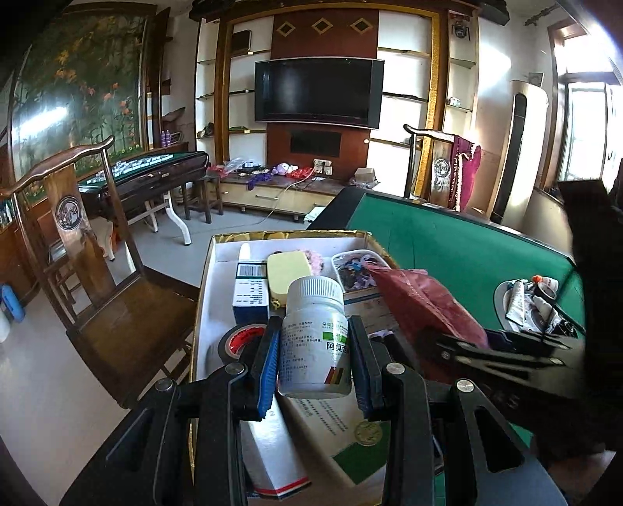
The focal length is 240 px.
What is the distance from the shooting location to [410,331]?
167mm

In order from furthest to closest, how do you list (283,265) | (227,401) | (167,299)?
1. (167,299)
2. (283,265)
3. (227,401)

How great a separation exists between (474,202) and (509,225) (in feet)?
1.37

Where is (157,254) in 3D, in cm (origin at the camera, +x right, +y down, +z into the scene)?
(-123.4, -8.0, 162.4)

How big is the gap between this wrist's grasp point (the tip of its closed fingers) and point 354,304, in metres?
0.10

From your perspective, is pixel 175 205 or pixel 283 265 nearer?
pixel 283 265

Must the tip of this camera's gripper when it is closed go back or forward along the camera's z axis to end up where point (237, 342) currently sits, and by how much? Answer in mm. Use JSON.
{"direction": "forward", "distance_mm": 53}

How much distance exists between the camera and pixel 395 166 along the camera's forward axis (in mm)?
1989

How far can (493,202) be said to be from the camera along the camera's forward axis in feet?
5.06

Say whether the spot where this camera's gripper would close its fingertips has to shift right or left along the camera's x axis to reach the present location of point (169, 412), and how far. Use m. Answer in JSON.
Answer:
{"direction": "left", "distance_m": 0.044}

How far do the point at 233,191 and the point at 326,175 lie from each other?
36.53 inches

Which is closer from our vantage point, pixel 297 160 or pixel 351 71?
pixel 351 71

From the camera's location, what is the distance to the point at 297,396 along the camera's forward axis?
0.10 metres

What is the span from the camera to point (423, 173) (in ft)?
5.86

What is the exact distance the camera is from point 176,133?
7.839 ft

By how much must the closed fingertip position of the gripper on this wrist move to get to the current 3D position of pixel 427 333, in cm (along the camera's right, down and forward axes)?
(8.2, 1.4, 2.0)

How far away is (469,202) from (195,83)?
3.13 meters

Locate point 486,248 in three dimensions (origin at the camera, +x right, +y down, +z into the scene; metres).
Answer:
(0.398, -0.037, 0.440)

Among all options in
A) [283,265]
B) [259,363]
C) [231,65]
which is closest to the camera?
[259,363]

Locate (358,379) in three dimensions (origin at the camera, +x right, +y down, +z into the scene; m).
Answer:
(0.018, 0.044, 0.084)

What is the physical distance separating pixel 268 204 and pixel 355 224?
1796 millimetres

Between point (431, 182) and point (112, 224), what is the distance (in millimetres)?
2326

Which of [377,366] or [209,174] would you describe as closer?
[377,366]

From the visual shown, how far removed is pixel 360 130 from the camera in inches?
75.10

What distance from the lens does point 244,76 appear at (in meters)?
1.87

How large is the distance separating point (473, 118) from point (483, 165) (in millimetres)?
451

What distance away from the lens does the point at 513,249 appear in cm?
45.6
